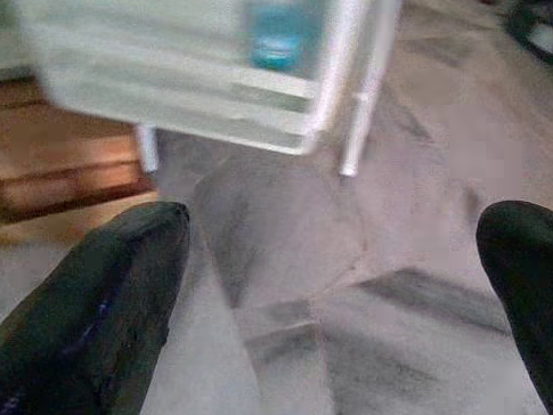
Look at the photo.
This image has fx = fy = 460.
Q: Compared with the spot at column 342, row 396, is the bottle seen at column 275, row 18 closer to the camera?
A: yes
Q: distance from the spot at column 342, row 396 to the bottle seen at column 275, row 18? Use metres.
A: 0.592 metres
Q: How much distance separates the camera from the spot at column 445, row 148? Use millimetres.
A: 1074 millimetres
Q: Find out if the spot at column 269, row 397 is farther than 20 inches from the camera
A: yes
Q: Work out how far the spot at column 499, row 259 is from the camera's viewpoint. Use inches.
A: 3.5 inches
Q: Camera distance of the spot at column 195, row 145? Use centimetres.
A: 99.0 centimetres
